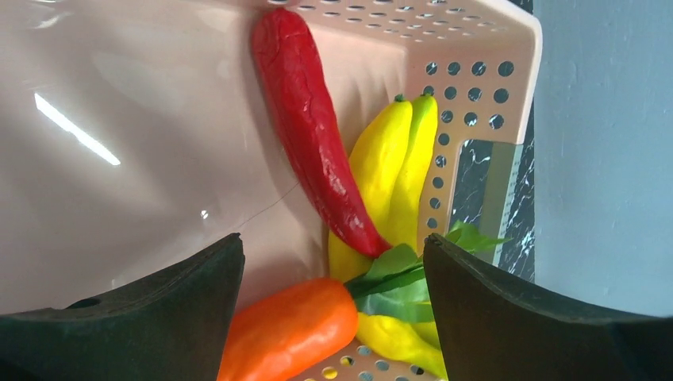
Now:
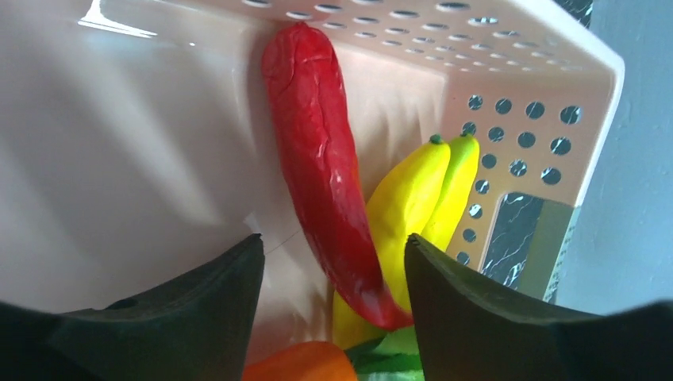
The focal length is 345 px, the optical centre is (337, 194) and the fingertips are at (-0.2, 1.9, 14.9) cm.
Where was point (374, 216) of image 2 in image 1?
[356, 166]
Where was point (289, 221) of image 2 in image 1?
[285, 176]
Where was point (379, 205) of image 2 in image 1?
[359, 156]
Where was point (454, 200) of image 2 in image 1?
[421, 150]
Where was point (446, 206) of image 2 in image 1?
[415, 156]
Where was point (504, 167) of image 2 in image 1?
[459, 120]
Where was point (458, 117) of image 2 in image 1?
[418, 83]
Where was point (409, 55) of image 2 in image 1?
[371, 31]
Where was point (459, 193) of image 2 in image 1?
[425, 144]
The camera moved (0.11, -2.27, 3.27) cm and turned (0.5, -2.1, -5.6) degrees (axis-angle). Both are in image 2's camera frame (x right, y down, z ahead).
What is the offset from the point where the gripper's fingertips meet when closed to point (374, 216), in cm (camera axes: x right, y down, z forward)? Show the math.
Match in image 1: (356, 166)
Lens distortion: small
Corrected for the turn = (356, 166) rotated by (-0.5, 2.1, 5.6) degrees = (371, 172)
Disparity in y = 172 - 216 = -44 px
Pixels from centre = 172 - 194 = -22 px
Depth = (focal length · move down - pixels from centre · move ahead) / disparity = (345 · (-2.27) - (-22) · 3.27) / (-44) = (-783.15 - (-71.94)) / (-44) = -711.21 / (-44) = 16.2 cm
Right of the camera = (x - centre x) · depth / focal length = (374 - 337) · 16.2 / 345 = 1.7 cm
Down from the camera = (y - centre y) · depth / focal length = (216 - 194) · 16.2 / 345 = 1.0 cm
Offset = (right, down, depth) - fingertips = (1.7, 1.0, 16.2) - (-0.2, 1.9, 14.9) = (1.9, -0.9, 1.3) cm
Would closing now pinch that exact spot? maybe
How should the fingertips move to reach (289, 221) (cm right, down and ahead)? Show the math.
Match in image 1: (285, 176)
Lens distortion: small
Corrected for the turn = (285, 176) rotated by (-0.5, 2.1, 5.6) degrees = (300, 175)
Disparity in y = 175 - 221 = -46 px
Pixels from centre = 175 - 194 = -19 px
Depth = (focal length · move down - pixels from centre · move ahead) / disparity = (345 · (-2.27) - (-19) · 3.27) / (-46) = (-783.15 - (-62.13)) / (-46) = -721.02 / (-46) = 15.7 cm
Right of the camera = (x - centre x) · depth / focal length = (289 - 337) · 15.7 / 345 = -2.2 cm
Down from the camera = (y - centre y) · depth / focal length = (221 - 194) · 15.7 / 345 = 1.2 cm
Offset = (right, down, depth) - fingertips = (-2.2, 1.2, 15.7) - (-0.2, 1.9, 14.9) = (-2.0, -0.7, 0.8) cm
Would closing now pinch that exact spot? maybe
